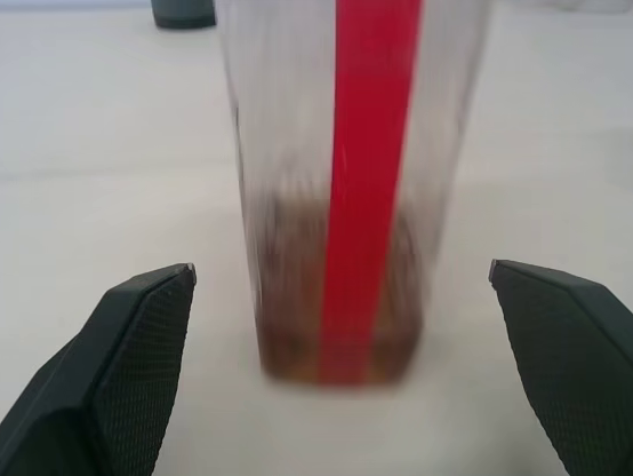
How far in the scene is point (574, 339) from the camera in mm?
72

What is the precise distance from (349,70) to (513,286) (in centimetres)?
5.4

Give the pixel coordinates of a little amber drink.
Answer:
(334,344)

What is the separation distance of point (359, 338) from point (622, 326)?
0.064m

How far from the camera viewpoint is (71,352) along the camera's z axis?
0.063 meters

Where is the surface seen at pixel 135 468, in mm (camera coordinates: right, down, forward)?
(-28, 35, 68)

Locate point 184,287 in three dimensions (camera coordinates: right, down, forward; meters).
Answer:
(-0.027, 0.010, 0.093)

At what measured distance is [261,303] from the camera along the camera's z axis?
0.117 meters

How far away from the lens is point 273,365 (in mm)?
125

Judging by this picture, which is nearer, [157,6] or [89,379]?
[89,379]

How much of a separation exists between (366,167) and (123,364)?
0.054 metres

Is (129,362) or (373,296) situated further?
(373,296)

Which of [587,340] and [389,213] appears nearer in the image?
[587,340]

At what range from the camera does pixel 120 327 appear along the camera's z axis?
6.7 centimetres

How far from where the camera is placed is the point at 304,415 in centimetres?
11.8

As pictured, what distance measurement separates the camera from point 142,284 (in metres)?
0.080

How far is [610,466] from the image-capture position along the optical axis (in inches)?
2.53

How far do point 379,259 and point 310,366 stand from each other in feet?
0.135
